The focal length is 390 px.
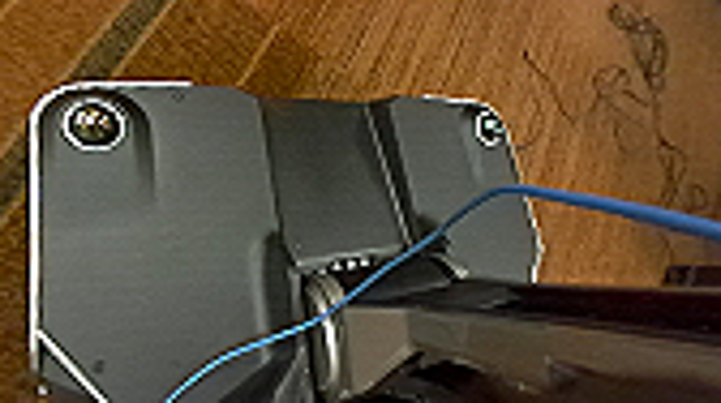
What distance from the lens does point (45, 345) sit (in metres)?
0.336

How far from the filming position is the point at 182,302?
385mm

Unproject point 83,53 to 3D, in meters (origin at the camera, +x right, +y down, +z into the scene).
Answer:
(-0.453, -0.243, 0.637)

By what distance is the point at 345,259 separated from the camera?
0.492 meters

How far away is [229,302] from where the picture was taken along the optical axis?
0.398 meters

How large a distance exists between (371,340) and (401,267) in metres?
0.105

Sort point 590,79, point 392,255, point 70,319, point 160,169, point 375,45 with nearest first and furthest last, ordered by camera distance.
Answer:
point 70,319, point 160,169, point 392,255, point 375,45, point 590,79

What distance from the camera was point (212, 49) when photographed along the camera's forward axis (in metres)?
0.734

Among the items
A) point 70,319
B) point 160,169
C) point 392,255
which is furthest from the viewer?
point 392,255

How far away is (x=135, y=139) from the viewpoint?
0.403 meters

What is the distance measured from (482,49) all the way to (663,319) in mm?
984

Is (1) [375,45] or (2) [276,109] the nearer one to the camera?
(2) [276,109]

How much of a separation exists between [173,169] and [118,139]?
5.8 centimetres

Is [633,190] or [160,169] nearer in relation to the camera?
[160,169]

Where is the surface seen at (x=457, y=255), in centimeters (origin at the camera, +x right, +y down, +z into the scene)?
(13.6, 7.5, 54.7)

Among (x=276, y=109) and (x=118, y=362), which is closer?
(x=118, y=362)

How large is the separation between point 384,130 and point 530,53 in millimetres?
778

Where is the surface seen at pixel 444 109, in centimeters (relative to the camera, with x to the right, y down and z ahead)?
(13.2, -14.6, 61.4)

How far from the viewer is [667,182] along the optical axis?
133.6 centimetres

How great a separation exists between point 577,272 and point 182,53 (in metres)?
1.095

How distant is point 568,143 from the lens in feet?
3.724

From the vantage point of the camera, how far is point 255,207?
0.434 meters

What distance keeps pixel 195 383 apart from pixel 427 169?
0.388 meters
